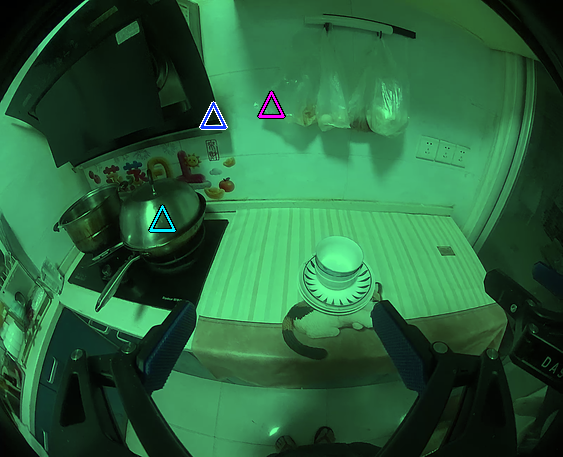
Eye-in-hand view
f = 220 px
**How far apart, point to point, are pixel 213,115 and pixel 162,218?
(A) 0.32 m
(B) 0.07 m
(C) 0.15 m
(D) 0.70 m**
A

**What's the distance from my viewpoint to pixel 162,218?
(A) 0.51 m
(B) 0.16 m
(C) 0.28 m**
A

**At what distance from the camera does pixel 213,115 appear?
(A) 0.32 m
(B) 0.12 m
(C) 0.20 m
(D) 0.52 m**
D

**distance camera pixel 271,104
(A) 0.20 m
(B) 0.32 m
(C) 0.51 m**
C

